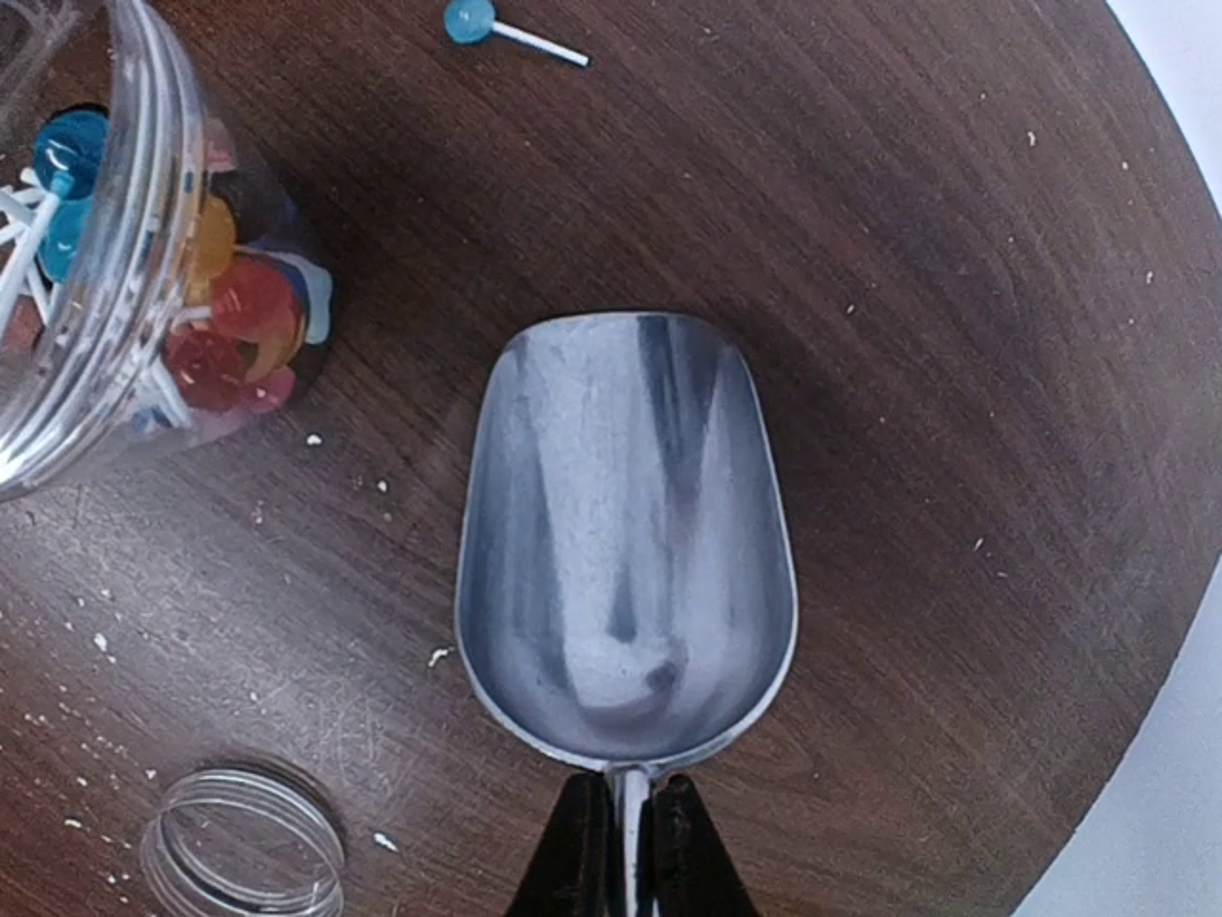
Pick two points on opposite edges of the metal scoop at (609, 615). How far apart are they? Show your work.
Actual size ≈ 5.7 cm
Edge pixels: (457, 615), (797, 615)
Size in the image = 797 - 457 = 340 px
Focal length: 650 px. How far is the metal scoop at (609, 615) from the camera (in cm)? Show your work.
Depth = focal length * actual size / size in the image = 650 * 5.7 / 340 = 10.9 cm
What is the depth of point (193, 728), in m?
0.15
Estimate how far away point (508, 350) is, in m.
0.14
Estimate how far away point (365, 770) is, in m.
0.16
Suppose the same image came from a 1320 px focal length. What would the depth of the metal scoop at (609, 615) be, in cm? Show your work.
Depth = focal length * actual size / size in the image = 1320 * 5.7 / 340 = 22.1 cm
